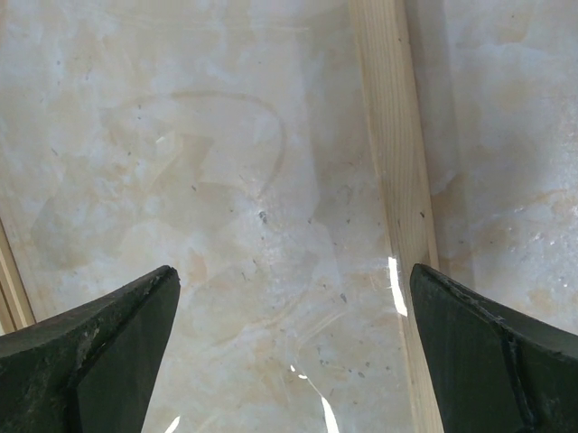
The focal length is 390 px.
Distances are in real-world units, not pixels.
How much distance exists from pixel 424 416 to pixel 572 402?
0.144m

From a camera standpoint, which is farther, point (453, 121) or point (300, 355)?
point (300, 355)

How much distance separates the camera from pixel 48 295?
303mm

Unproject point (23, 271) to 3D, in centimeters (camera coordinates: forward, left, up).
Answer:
(31.0, 20.7, -4.3)

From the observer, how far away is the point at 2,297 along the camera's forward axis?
0.311 m

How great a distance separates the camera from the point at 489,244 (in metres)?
0.154

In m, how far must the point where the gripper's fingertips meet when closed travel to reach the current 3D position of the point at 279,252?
0.052

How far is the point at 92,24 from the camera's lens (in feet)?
0.716

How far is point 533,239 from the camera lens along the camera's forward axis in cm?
14.6

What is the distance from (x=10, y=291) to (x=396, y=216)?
30.8cm

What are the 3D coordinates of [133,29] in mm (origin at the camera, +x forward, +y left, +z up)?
(207, 81, 98)

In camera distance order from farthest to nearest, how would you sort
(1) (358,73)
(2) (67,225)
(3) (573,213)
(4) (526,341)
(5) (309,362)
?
(2) (67,225) > (5) (309,362) > (1) (358,73) > (3) (573,213) > (4) (526,341)

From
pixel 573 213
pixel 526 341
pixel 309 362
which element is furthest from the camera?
pixel 309 362

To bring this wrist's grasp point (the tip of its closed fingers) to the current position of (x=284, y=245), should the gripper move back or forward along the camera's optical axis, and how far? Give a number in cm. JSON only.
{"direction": "forward", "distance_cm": 4.9}

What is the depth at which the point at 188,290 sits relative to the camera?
23.5 cm

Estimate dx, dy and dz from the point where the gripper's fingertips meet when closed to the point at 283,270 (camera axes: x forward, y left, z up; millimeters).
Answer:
(53, 5, -6)

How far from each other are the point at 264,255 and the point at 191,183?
0.057m

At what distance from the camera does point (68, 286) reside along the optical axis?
0.948ft

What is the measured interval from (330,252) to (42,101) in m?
0.207

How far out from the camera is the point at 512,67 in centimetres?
13.6

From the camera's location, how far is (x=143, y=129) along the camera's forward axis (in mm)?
220

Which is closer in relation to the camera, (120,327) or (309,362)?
(120,327)

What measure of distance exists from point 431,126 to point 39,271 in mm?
296

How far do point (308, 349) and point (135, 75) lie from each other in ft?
0.571

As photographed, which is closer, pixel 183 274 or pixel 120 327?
pixel 120 327

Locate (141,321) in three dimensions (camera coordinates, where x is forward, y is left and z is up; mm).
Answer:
(115, 43, -31)

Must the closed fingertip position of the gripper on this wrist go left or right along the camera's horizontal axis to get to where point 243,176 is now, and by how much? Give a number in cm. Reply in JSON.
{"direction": "left", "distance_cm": 2.5}
